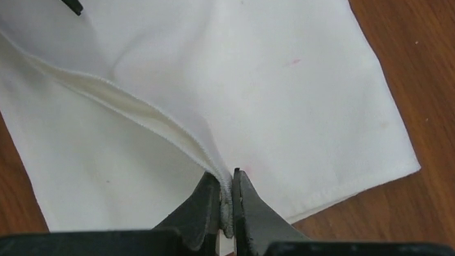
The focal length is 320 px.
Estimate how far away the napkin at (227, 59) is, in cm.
23.3
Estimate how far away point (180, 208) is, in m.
0.098
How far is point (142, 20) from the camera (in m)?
0.234
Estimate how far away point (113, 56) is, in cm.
22.9
